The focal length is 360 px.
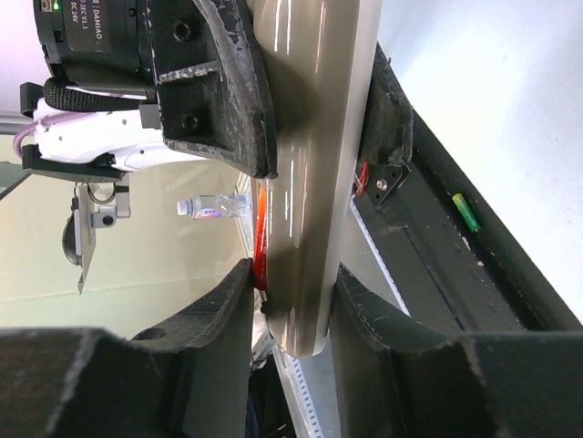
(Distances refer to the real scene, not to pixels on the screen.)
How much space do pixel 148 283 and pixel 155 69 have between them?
5.600 feet

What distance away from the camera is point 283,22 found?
0.236 feet

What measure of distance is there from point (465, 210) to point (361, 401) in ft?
1.15

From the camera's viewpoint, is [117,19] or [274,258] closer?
[274,258]

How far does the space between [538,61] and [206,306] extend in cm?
33.9

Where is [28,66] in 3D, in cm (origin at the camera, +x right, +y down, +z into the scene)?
(-44.1, -25.6, 58.2)

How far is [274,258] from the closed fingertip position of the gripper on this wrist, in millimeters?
41

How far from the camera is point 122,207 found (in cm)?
81.2

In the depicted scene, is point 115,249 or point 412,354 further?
point 115,249

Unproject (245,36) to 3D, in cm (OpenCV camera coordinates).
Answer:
(-1.1, -4.0, 7.6)

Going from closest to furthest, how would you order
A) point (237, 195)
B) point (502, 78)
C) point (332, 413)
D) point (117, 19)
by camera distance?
point (117, 19)
point (502, 78)
point (332, 413)
point (237, 195)

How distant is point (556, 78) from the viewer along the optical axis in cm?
28.1

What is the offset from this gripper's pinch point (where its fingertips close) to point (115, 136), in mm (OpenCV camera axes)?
(-164, -95, 176)

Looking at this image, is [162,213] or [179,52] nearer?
[179,52]

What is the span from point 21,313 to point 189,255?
0.72 meters

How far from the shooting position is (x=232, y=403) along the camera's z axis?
73 mm

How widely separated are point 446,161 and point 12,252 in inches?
66.05

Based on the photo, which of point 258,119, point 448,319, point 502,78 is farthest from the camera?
point 448,319

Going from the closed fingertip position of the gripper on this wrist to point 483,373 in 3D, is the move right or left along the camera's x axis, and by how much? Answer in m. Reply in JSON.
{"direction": "right", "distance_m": 0.018}

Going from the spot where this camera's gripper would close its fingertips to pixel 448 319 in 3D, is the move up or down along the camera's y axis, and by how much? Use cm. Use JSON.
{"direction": "down", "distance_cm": 8.9}

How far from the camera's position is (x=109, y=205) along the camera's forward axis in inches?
31.97

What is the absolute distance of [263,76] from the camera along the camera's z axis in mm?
72

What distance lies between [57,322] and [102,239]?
16.08 inches

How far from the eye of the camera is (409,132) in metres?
0.07

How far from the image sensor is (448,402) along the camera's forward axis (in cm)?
3.3

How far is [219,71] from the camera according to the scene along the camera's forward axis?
0.10 m

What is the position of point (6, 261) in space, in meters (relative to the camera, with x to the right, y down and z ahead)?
(-1.164, 0.161, 1.419)
